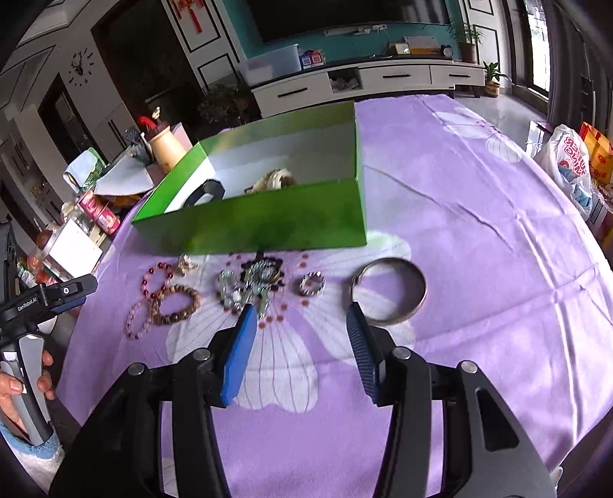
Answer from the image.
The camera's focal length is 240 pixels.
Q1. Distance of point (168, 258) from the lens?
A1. 28.9 cm

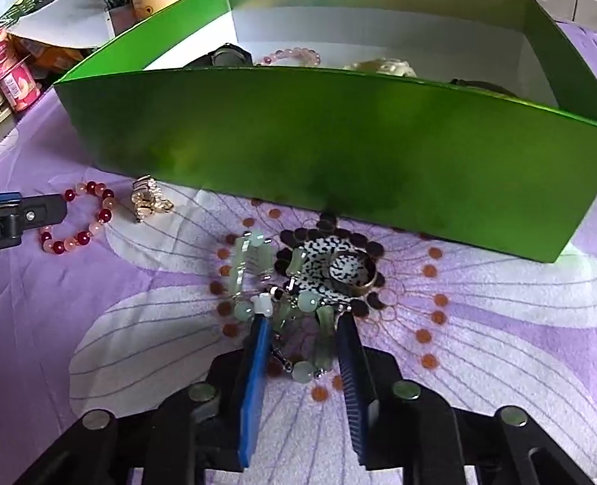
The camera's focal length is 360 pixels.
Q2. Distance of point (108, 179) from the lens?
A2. 20.8 cm

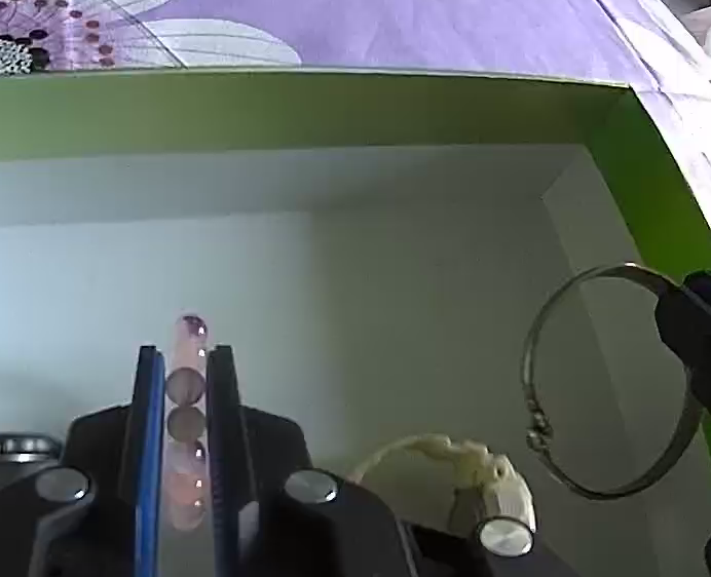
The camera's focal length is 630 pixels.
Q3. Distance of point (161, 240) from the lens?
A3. 20.6 cm

